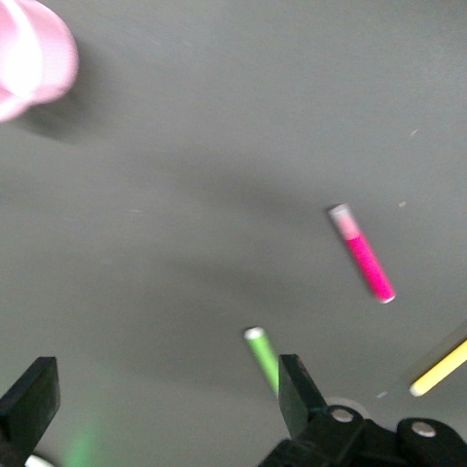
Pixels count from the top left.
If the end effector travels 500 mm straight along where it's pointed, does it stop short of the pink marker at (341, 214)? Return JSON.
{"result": false}
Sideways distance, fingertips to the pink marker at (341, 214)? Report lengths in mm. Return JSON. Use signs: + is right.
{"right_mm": 163}
